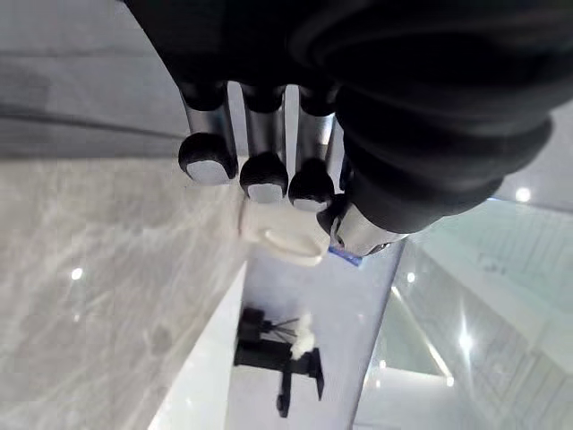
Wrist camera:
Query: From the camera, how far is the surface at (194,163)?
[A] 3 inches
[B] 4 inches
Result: B
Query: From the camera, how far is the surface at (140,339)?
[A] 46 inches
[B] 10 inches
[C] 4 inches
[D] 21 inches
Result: C
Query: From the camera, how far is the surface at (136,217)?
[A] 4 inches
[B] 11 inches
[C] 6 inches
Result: A
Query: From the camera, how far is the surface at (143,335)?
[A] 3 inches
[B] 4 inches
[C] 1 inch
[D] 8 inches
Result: B
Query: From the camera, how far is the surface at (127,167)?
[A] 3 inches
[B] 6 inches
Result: A
